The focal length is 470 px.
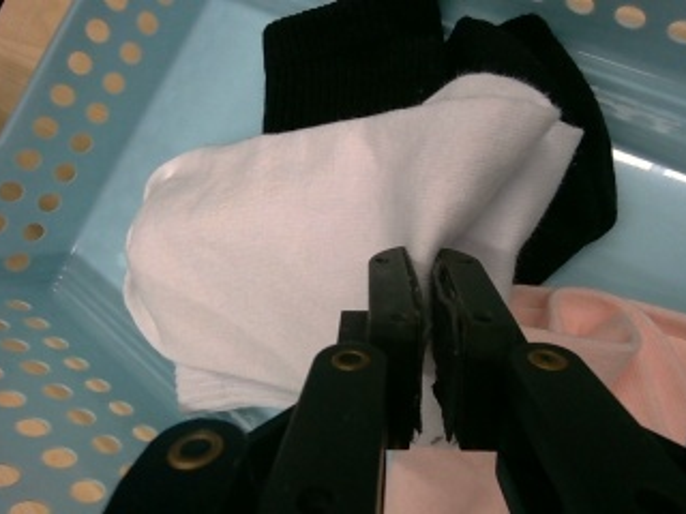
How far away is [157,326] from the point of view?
170 mm

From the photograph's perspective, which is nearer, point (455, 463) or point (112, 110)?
point (455, 463)

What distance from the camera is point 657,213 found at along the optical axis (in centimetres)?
13.3

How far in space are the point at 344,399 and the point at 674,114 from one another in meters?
0.139

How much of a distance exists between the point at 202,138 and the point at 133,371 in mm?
104

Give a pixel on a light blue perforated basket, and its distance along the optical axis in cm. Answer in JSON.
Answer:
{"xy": [22, 161], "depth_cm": 19.7}

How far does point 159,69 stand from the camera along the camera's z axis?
8.61 inches

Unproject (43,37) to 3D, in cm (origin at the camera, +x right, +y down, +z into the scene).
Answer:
(-16.8, -12.4, 27.5)

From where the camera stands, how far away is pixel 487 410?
0.074 metres

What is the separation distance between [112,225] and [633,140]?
0.706 feet

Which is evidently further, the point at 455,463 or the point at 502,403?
the point at 455,463

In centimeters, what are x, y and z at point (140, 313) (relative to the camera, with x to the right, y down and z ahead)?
(-7.4, 2.1, 17.7)

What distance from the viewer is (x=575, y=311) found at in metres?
0.130

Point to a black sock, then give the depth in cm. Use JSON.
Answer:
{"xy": [354, 65], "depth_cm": 16.3}

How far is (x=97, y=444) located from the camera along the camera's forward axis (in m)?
0.156

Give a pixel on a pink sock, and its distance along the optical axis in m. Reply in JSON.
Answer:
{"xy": [665, 365], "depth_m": 0.116}

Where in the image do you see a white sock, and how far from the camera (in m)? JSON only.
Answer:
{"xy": [290, 247], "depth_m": 0.120}

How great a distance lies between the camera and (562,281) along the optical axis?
0.463 ft

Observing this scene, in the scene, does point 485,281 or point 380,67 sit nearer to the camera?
point 485,281

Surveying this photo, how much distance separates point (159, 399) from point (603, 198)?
6.98 inches

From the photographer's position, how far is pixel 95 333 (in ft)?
0.701
